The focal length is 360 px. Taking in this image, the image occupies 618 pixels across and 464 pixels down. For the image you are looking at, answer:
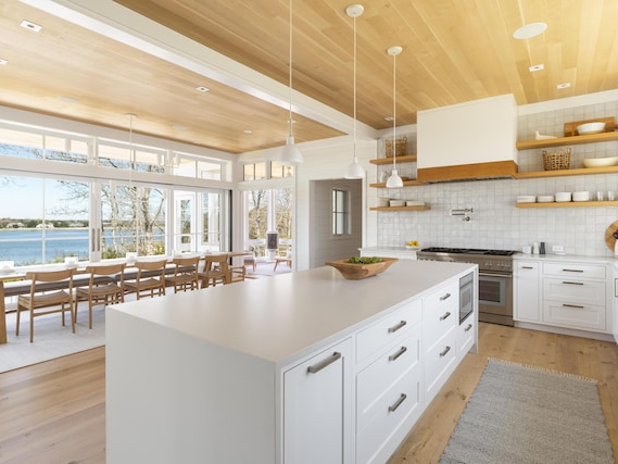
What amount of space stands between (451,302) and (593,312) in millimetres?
2219

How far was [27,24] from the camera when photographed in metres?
2.55

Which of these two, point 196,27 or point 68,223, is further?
point 68,223

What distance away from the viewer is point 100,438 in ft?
6.59

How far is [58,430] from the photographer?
6.80 feet

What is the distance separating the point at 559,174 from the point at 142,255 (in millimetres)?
6133

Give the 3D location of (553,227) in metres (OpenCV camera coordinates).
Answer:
(2.94, -0.05, 4.46)

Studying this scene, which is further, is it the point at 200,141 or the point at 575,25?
the point at 200,141

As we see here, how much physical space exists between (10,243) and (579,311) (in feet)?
22.3

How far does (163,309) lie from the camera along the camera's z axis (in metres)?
1.60

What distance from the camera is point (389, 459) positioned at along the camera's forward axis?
5.88ft

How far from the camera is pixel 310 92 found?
13.1ft

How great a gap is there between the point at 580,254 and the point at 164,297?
4581 mm

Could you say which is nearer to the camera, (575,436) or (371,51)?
(575,436)

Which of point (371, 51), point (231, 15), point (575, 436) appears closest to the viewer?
point (575, 436)

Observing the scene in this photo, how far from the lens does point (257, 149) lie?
23.6ft

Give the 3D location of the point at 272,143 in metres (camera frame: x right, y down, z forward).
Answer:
(-0.70, -1.65, 6.73)

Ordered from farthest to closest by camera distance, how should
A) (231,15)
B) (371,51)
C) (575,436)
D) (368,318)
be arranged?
(371,51) > (231,15) > (575,436) > (368,318)

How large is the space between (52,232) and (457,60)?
543cm

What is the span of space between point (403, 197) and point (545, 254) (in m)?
1.97

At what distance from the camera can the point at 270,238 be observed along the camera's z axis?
9.00 meters

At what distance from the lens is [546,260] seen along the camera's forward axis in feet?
13.0

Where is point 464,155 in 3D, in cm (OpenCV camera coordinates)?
(188, -92, 445)
